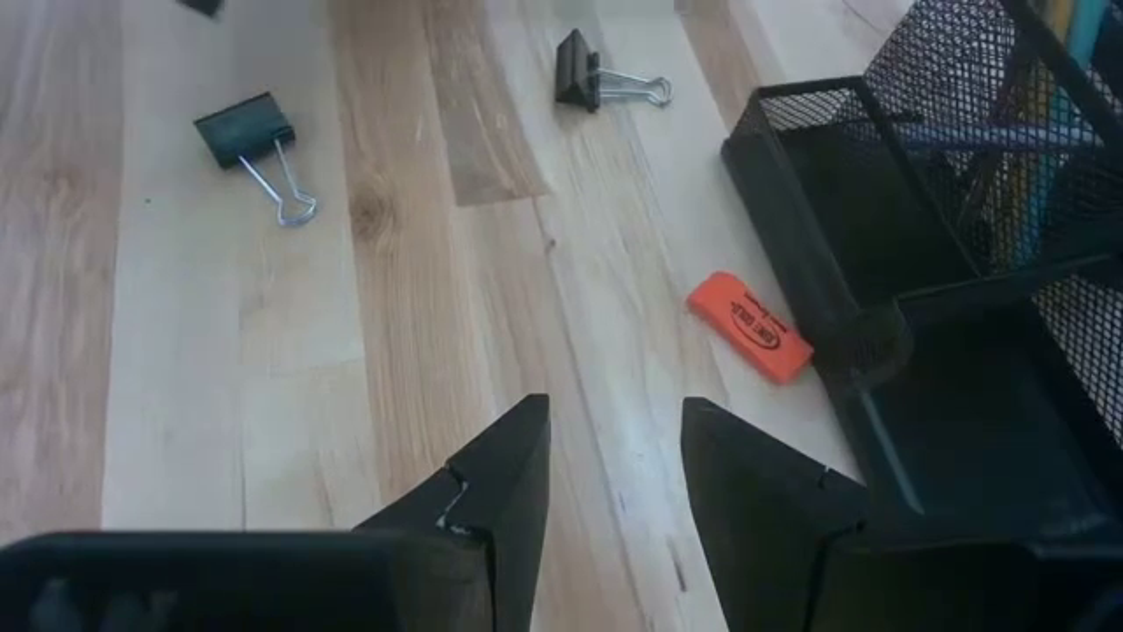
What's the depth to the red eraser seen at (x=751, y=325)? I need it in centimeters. Roughly 22.6 centimetres from the viewpoint.
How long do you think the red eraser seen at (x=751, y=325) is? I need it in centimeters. Maybe 5.1 centimetres.
